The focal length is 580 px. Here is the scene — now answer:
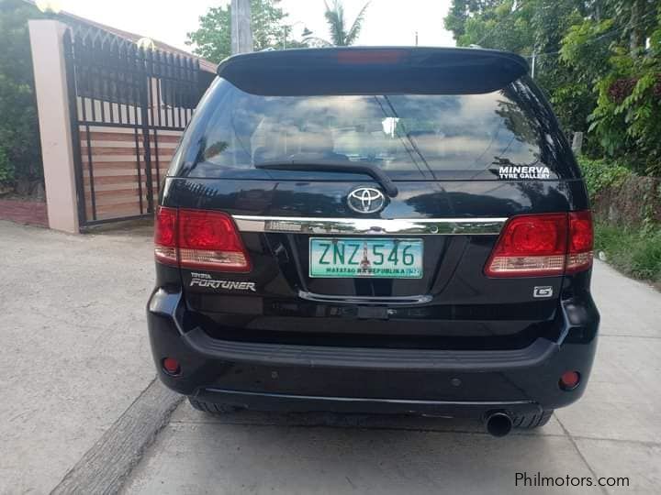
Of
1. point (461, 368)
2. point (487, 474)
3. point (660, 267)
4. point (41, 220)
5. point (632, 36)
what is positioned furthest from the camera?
point (632, 36)

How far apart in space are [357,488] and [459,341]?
0.85 m

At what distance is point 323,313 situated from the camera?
7.16 feet

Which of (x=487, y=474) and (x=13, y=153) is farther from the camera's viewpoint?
(x=13, y=153)

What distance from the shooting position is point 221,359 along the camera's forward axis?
2201mm

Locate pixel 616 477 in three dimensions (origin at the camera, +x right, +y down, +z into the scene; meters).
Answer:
(1.29, 1.03, 2.61)

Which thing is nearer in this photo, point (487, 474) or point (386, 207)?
point (386, 207)

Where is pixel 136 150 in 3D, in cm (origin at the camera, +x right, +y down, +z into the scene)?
(-272, -135, 811)

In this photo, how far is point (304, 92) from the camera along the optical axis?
2354 mm

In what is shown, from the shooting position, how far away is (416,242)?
212 cm

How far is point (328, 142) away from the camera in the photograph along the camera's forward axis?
2262mm

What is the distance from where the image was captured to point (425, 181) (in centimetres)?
214

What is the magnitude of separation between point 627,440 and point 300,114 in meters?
2.29

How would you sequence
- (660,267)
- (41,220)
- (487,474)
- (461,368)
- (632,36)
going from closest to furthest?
1. (461,368)
2. (487,474)
3. (660,267)
4. (41,220)
5. (632,36)

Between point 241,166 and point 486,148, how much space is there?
94 cm

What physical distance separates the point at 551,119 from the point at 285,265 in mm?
1225

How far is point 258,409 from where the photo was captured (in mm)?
2328

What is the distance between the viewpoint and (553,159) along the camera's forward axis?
2.21 meters

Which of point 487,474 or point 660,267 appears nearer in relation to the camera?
point 487,474

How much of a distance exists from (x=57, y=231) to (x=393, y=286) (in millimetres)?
6174

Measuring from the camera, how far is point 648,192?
739 cm

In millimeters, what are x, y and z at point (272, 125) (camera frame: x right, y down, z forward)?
(-233, -491, 2322)

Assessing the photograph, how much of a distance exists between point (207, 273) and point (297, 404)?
62 cm
